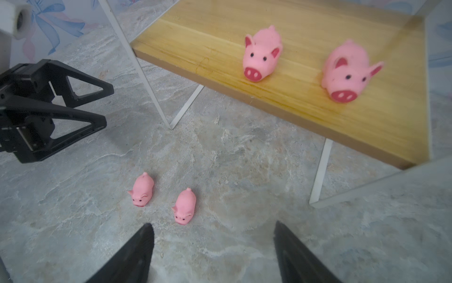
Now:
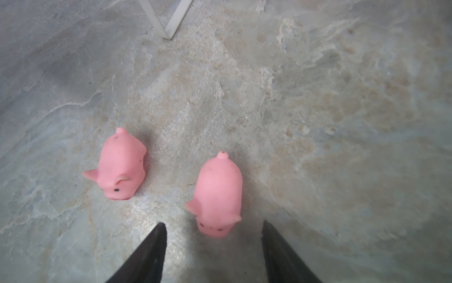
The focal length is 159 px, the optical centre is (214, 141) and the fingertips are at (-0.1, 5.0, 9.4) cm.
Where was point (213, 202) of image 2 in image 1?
[182, 208]
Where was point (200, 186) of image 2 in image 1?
[177, 201]
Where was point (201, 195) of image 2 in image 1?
[178, 205]
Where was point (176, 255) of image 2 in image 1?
[162, 234]
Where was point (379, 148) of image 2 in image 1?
[253, 192]
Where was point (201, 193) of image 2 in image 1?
[177, 204]
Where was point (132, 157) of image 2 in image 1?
[149, 186]
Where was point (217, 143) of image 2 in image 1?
[188, 183]
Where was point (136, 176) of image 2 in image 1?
[149, 195]
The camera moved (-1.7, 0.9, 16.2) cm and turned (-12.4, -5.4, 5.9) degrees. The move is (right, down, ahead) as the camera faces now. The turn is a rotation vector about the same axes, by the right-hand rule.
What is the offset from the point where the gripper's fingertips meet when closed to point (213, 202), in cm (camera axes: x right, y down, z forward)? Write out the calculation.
Same point in image 1: (182, 208)
Lens distortion: small, but non-square pixels can throw off triangulation
Depth by eye ≈ 9.3 cm
Right of the camera ≈ 0.0 cm
Down from the camera ≈ 3.3 cm
From the fingertips = (right, down, depth) - fingertips = (0.0, 3.3, 9.3) - (-0.1, 5.0, 9.4) = (0.1, -1.7, -0.1) cm
Between the fingers? maybe
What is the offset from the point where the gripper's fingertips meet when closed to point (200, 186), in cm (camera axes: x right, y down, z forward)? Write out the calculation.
Same point in image 1: (177, 201)
Lens distortion: small, but non-square pixels can throw off triangulation
Depth by eye ≈ 9.9 cm
Right of the camera ≈ -0.9 cm
Down from the camera ≈ 2.6 cm
From the fingertips = (right, down, depth) - fingertips = (-0.9, 2.6, 9.9) - (-0.1, 5.0, 9.4) = (-0.8, -2.4, 0.5) cm
Between the fingers? no
